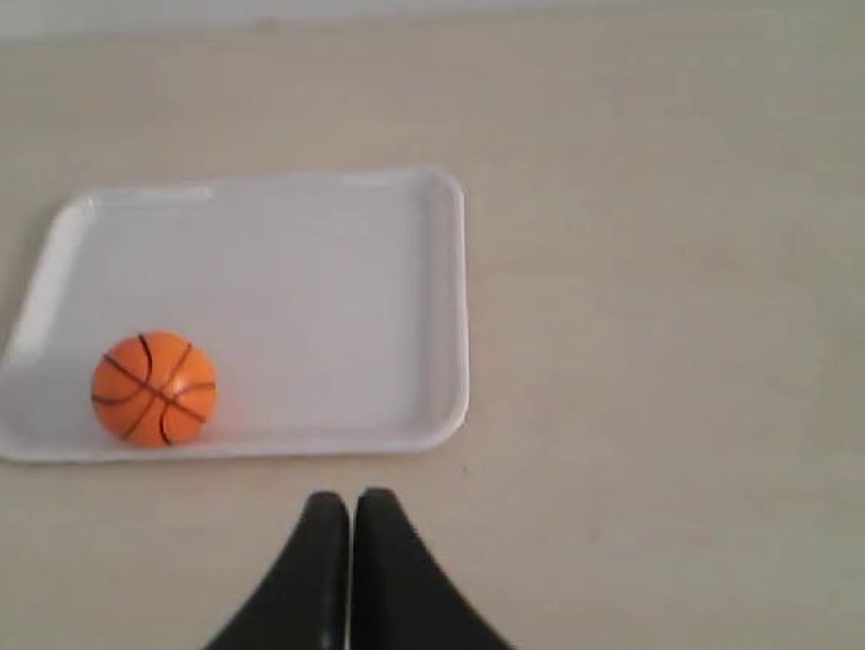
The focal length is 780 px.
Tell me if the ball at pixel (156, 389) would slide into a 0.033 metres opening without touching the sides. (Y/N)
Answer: N
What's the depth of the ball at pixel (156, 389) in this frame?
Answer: 36.2 centimetres
